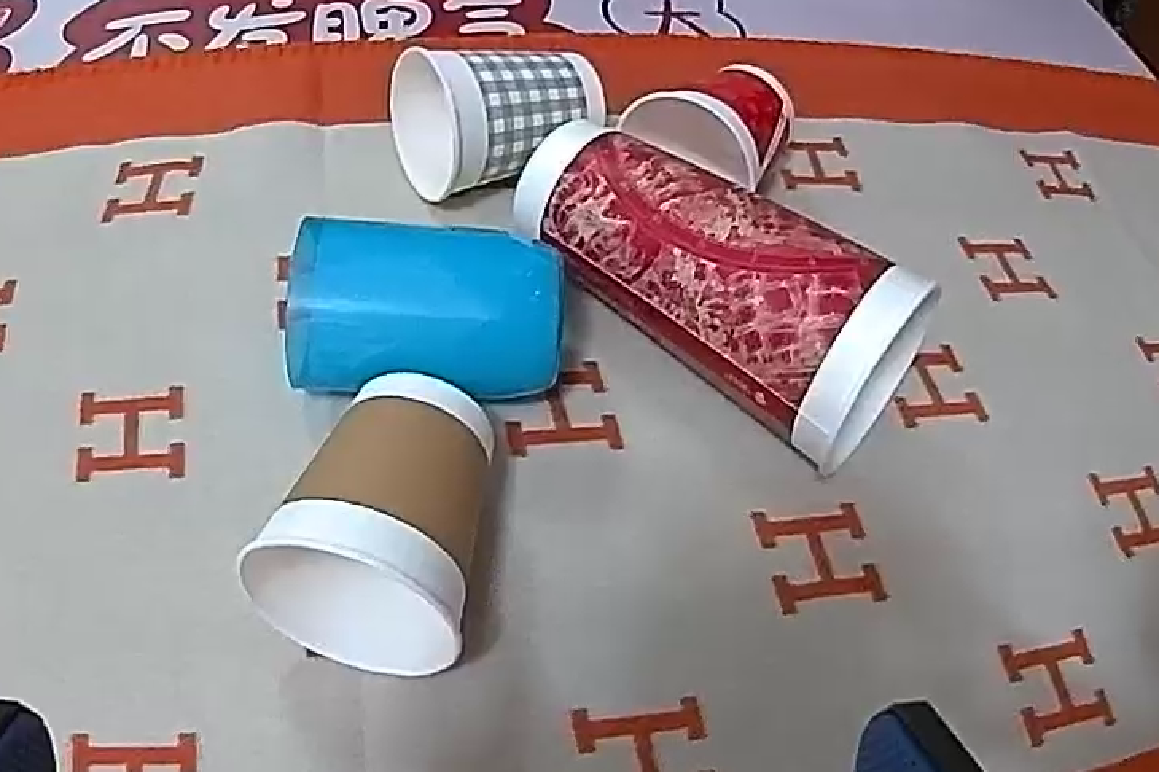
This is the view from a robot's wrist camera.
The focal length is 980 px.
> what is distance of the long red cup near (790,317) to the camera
357 millimetres
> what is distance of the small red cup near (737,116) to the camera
436 millimetres
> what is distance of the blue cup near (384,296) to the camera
378 millimetres
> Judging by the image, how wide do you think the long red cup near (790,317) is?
74 millimetres
